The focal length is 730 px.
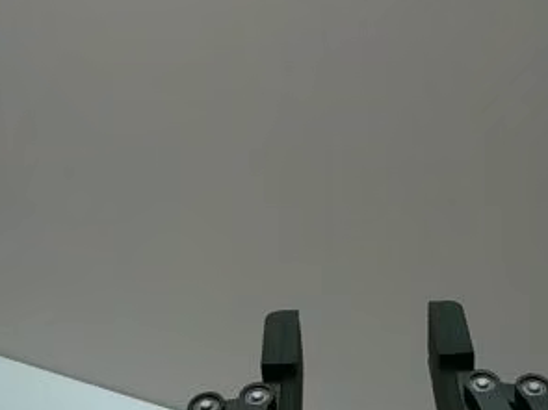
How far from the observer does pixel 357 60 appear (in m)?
0.44

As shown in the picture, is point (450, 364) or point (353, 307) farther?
point (353, 307)

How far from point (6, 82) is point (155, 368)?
0.861ft

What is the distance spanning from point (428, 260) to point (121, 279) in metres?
0.27

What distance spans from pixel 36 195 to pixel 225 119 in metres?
0.22

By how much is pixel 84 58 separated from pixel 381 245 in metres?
0.27

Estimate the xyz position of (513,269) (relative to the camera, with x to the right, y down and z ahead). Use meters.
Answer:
(0.140, 0.038, 0.421)

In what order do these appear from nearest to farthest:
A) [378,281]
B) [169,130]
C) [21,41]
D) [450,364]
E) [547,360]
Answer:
[450,364]
[547,360]
[378,281]
[169,130]
[21,41]

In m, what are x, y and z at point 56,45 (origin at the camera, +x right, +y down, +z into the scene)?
(-0.167, -0.124, 0.573)

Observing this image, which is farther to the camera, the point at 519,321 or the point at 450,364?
the point at 519,321

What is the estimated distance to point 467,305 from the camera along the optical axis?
445mm

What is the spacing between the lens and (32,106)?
1.993 ft

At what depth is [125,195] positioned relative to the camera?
1.897ft

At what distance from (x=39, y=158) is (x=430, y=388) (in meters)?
0.36

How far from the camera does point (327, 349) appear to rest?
1.684 feet

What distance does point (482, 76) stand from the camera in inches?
15.65

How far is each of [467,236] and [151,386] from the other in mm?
310

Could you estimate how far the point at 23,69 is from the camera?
60.0cm

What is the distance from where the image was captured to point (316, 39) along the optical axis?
0.45m

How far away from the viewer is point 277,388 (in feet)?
0.49

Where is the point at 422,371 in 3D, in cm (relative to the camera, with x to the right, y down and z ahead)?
(9.6, 10.6, 47.6)

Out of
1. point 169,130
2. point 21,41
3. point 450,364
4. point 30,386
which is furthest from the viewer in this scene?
point 30,386
